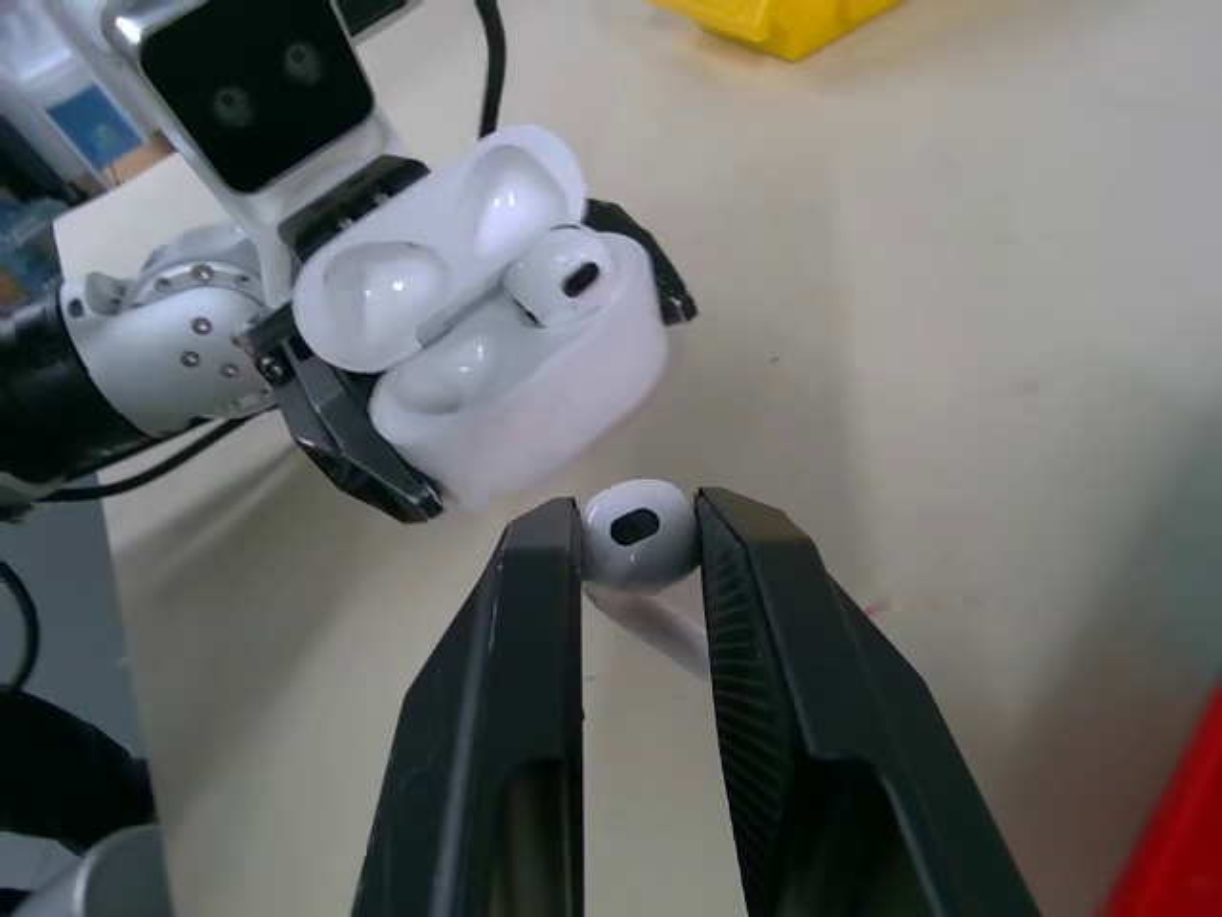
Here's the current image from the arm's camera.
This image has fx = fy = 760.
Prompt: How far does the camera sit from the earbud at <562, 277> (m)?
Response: ~0.124 metres

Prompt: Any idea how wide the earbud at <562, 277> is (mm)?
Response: ~17 millimetres

